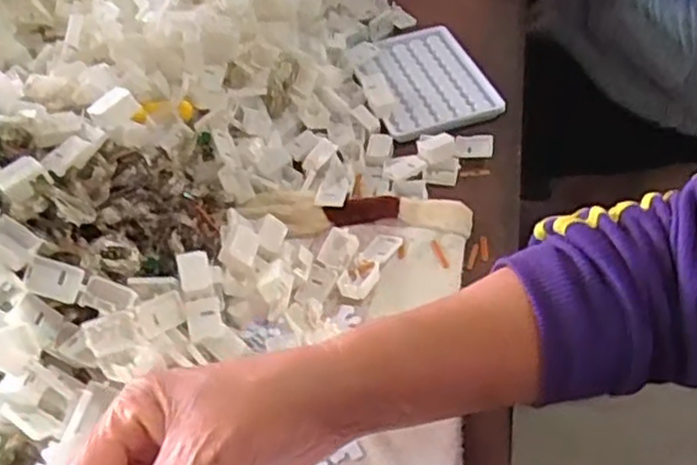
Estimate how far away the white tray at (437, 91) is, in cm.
59.5
